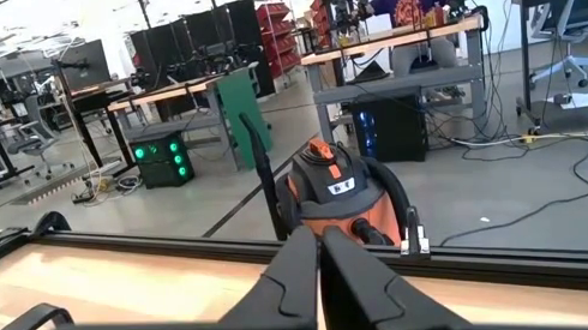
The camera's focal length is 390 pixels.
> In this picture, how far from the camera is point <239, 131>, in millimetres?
3276 millimetres
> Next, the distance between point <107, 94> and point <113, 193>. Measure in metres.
1.033 metres
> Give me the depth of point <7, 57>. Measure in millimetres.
4159 millimetres
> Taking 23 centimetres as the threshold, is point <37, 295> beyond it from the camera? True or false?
true
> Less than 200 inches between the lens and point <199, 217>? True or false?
true
